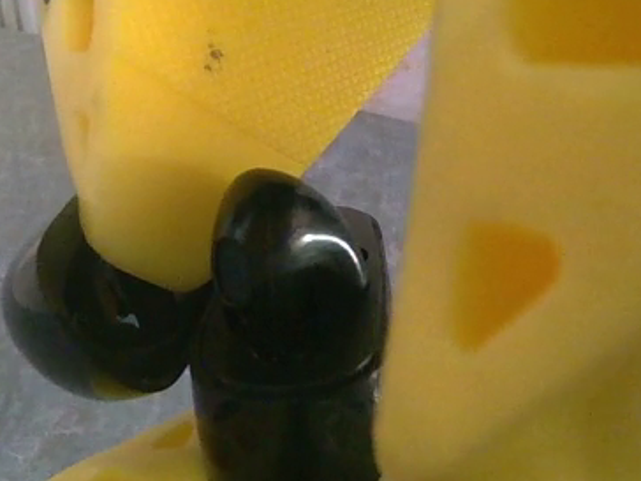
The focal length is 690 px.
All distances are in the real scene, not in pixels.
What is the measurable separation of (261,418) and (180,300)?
0.066 feet

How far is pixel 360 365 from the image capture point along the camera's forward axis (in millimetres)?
67

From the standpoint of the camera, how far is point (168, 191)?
0.07 meters

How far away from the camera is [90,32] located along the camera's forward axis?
0.07 metres

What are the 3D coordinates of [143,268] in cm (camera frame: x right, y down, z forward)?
(-1.9, 0.3, 7.5)

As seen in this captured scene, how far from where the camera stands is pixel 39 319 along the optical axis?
0.244 feet

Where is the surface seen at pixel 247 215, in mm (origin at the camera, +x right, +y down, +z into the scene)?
(-7, -3, 69)

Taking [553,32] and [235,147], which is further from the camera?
[235,147]

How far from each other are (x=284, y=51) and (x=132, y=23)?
19 mm

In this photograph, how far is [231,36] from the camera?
7.5cm

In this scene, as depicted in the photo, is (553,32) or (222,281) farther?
(222,281)

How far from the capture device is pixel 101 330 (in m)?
0.07

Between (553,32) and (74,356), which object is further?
(74,356)

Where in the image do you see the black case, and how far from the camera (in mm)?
(287, 330), 69 mm

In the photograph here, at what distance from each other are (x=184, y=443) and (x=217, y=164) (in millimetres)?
33

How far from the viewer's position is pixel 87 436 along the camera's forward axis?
39.5cm

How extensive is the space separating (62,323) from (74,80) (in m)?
0.03

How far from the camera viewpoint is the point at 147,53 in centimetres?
6.9
